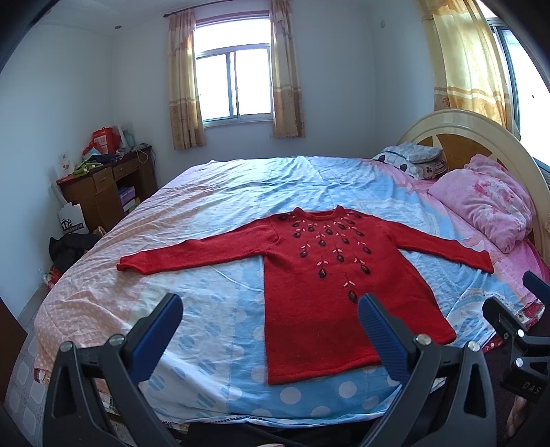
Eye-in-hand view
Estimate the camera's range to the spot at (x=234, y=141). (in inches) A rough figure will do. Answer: Roughly 86in from the viewpoint.
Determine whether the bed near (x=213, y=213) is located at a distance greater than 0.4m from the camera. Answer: yes
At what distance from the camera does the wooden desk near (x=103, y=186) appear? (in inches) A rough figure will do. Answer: Maybe 56in.
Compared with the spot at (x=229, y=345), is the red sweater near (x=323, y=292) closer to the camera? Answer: no
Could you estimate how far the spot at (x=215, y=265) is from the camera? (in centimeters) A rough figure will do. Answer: Somewhere near 47cm.
